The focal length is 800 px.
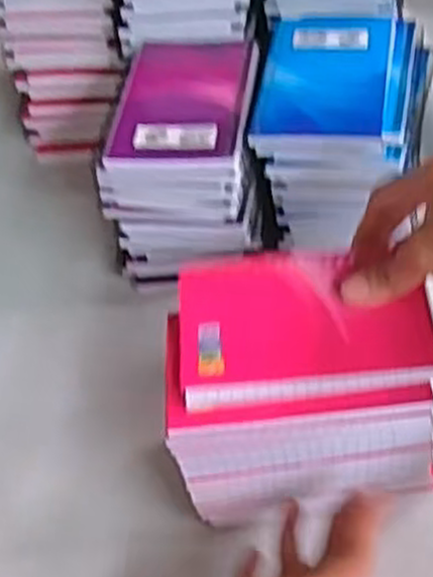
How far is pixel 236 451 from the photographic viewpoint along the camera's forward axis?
1.299ft

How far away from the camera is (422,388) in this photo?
0.39m

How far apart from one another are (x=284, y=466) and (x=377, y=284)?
10.6 centimetres

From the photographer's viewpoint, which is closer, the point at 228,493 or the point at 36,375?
the point at 228,493

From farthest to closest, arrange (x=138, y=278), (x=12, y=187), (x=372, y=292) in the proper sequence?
(x=12, y=187) → (x=138, y=278) → (x=372, y=292)

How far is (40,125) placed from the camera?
70.3 cm

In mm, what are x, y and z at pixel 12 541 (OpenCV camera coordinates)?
(-116, 143, 448)

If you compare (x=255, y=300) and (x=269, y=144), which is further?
(x=269, y=144)

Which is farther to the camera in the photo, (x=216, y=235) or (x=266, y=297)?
(x=216, y=235)

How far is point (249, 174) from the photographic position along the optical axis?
0.53 metres

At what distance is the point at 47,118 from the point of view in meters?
0.70

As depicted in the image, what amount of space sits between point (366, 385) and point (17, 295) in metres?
0.30

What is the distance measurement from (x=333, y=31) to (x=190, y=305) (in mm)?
254

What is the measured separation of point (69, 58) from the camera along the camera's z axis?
0.67 m

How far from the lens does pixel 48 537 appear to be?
44.5cm

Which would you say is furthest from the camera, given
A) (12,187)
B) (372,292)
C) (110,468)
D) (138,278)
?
(12,187)

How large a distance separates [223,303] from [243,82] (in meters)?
0.19

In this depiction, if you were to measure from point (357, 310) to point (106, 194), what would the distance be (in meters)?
0.20

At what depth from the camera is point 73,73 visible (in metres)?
0.68

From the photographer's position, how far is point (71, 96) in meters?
0.69

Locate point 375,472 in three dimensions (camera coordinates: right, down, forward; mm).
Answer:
(85, 98, 414)

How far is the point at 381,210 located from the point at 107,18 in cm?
31.1

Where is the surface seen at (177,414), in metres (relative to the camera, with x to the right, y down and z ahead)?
(-0.019, 0.061, 0.389)
